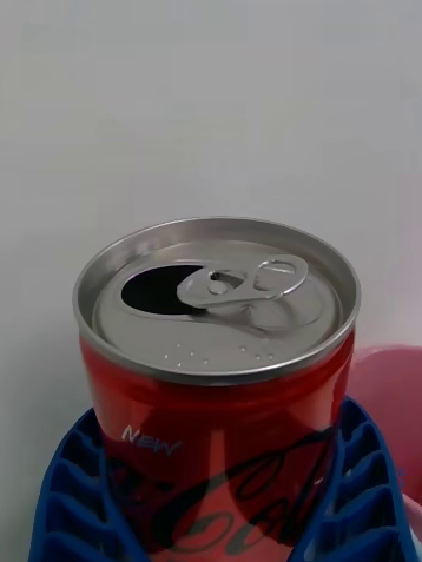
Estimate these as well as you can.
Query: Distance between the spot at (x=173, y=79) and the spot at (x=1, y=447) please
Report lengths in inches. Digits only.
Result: 6.5
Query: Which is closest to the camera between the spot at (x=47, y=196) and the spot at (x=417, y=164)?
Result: spot at (x=47, y=196)
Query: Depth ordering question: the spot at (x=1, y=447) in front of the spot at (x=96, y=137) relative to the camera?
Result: Nope
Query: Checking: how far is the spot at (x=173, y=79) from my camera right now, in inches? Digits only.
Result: 6.7
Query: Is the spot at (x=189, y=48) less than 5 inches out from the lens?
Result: Nope
